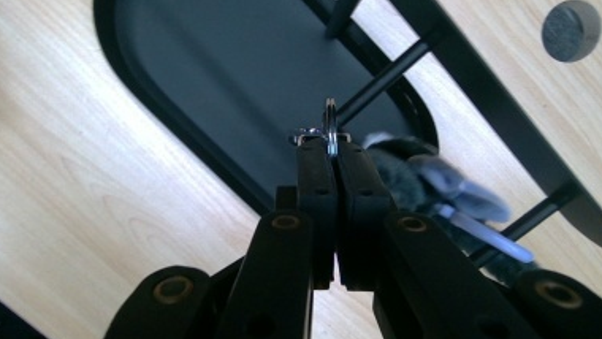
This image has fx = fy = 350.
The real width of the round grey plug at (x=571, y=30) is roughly 49 millimeters.
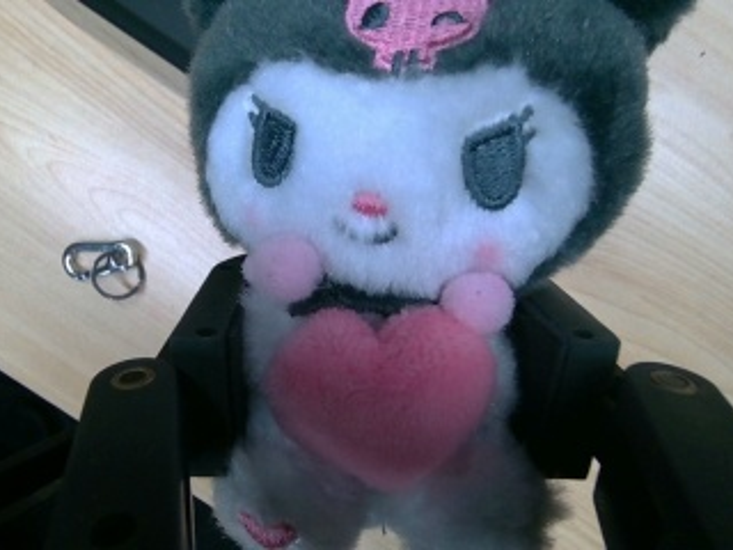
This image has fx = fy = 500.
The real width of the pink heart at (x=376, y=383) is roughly 29 millimeters.
